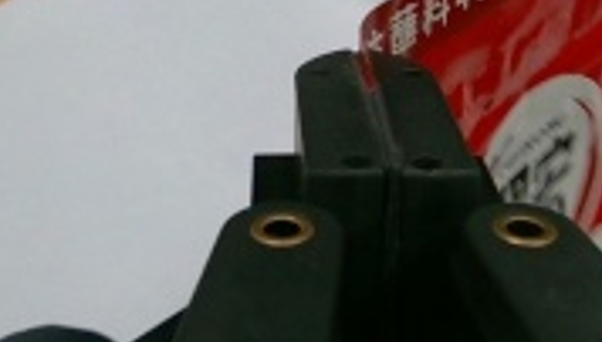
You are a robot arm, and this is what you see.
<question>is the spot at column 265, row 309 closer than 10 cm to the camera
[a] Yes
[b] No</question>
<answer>a</answer>
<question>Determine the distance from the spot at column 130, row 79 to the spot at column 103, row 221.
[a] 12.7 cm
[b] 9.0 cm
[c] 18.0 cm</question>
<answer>b</answer>
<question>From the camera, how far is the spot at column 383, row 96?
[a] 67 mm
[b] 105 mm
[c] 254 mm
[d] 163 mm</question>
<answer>b</answer>
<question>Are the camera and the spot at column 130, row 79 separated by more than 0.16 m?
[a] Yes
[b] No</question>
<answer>a</answer>
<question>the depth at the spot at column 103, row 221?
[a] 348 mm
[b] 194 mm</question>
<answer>a</answer>
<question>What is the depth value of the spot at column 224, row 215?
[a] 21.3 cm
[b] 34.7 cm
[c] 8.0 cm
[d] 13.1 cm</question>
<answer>b</answer>
